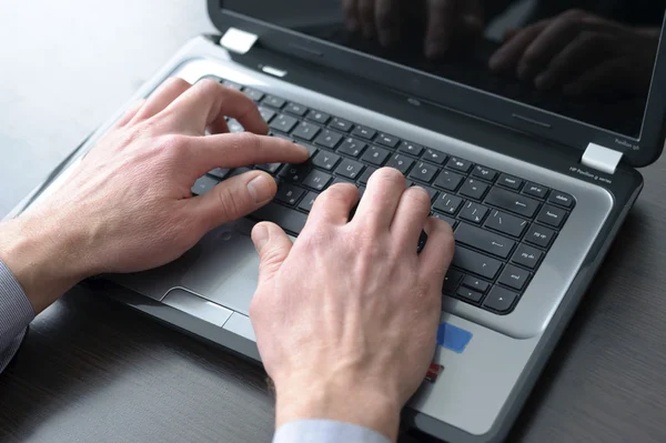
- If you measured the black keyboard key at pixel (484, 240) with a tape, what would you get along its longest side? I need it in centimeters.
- 4.1 cm end to end.
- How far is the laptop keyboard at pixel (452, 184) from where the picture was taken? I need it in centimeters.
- Approximately 91.1 cm.
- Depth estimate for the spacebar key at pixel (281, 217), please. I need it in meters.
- 0.905 m from the camera.
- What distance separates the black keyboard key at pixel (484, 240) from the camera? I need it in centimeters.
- 87.2 cm or so.
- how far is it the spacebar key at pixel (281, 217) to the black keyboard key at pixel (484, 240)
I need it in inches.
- I'd say 5.9 in.
